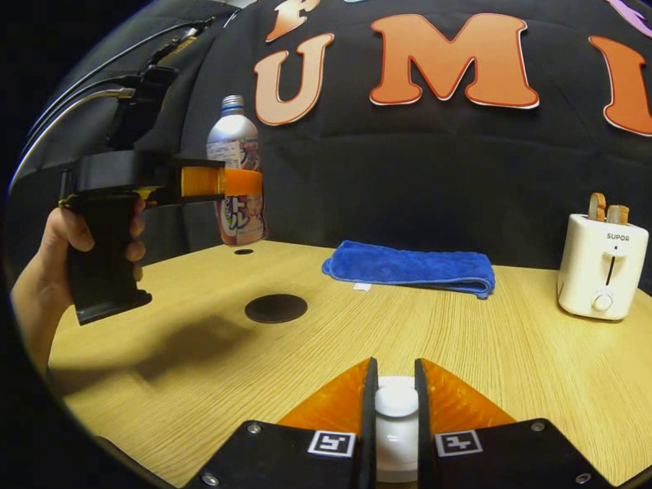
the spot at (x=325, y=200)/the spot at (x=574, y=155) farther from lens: spot at (x=325, y=200)
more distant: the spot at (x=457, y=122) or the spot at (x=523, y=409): spot at (x=457, y=122)
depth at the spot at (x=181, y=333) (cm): 32.7
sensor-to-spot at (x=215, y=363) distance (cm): 26.6
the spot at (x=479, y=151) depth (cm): 44.0
